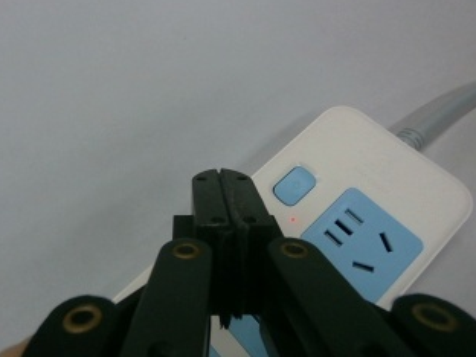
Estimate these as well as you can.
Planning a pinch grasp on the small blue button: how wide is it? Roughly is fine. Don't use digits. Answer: eleven millimetres
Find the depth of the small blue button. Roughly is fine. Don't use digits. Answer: one hundred forty-one millimetres
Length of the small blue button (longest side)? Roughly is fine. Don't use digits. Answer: eighteen millimetres
